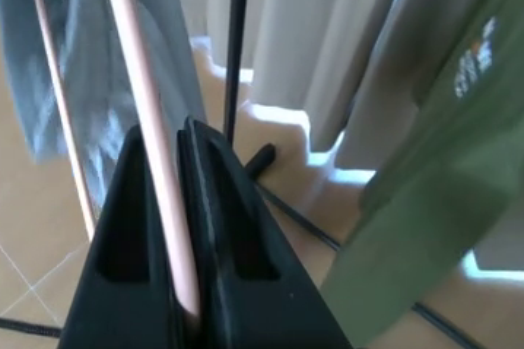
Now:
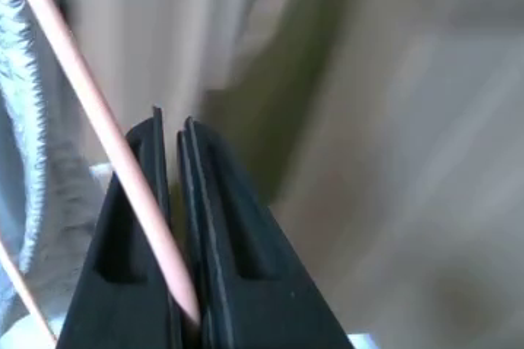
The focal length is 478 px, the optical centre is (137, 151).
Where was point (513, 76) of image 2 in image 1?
out of view
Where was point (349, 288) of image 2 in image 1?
out of view
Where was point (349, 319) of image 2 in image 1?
out of view
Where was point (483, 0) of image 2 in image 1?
out of view
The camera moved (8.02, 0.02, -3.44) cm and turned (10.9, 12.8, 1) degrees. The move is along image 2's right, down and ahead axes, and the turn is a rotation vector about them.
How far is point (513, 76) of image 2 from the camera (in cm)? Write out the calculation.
Match in image 1: out of view, so can't triangulate
Estimated depth ~ 50.6 cm
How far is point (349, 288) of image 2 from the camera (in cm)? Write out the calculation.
Match in image 1: out of view, so can't triangulate
Estimated depth ~ 94.1 cm
